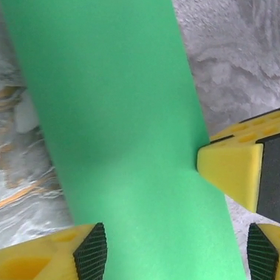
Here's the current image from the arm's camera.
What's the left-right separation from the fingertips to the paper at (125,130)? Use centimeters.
Close to 2.5 cm to the left.
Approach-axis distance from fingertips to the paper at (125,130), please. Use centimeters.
5.6 cm from the fingertips.
